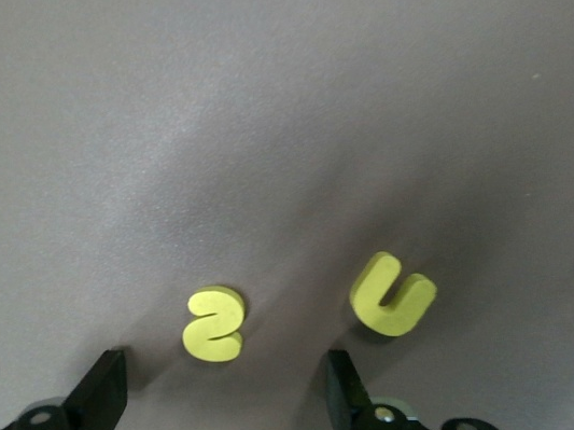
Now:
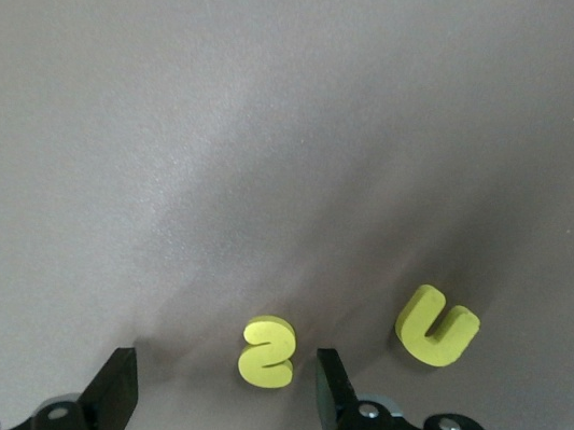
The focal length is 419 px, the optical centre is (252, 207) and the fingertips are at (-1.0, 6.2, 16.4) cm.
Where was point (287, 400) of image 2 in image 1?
[236, 374]
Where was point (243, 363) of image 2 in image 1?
[188, 336]
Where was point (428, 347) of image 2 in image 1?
[382, 316]
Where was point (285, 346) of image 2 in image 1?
[233, 317]
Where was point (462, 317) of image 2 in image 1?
[418, 284]
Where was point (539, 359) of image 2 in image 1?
[496, 327]
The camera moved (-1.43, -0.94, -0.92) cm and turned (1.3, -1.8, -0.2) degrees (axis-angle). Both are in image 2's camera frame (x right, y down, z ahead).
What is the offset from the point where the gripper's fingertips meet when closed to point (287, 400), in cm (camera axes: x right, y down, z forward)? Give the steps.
Same point in image 1: (236, 374)
Lens distortion: small
Without the rotation = (236, 374) rotated by (-1.3, 1.8, 0.2) degrees = (248, 385)
Disparity in x = 248 - 287 = -39 px
Pixels from centre = 248 - 252 = -4 px
Depth = (focal length * move right - pixels from centre * move ahead) / disparity = (419 * (-1.43) - (-4) * (-0.92)) / (-39) = (-599.17 - 3.68) / (-39) = -602.85 / (-39) = 15.5 cm
Right of the camera = (x - centre x) * depth / focal length = (287 - 252) * 15.5 / 419 = 1.3 cm
Down from the camera = (y - centre y) * depth / focal length = (400 - 207) * 15.5 / 419 = 7.1 cm
Offset = (right, down, depth) - fingertips = (1.3, 7.1, 15.5) - (-1.0, 6.2, 16.4) = (2.3, 0.9, -0.9) cm
Would closing now pinch that exact spot? maybe
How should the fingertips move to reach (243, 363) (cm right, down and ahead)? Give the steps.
Same point in image 1: (188, 336)
Lens distortion: small
Without the rotation = (188, 336) rotated by (-1.3, 1.8, 0.2) degrees = (201, 346)
Disparity in x = 201 - 243 = -42 px
Pixels from centre = 201 - 252 = -51 px
Depth = (focal length * move right - pixels from centre * move ahead) / disparity = (419 * (-1.43) - (-51) * (-0.92)) / (-42) = (-599.17 - 46.92) / (-42) = -646.09 / (-42) = 15.4 cm
Right of the camera = (x - centre x) * depth / focal length = (243 - 252) * 15.4 / 419 = -0.3 cm
Down from the camera = (y - centre y) * depth / focal length = (363 - 207) * 15.4 / 419 = 5.7 cm
Offset = (right, down, depth) - fingertips = (-0.3, 5.7, 15.4) - (-1.0, 6.2, 16.4) = (0.7, -0.5, -1.0) cm
Would closing now pinch that exact spot? yes
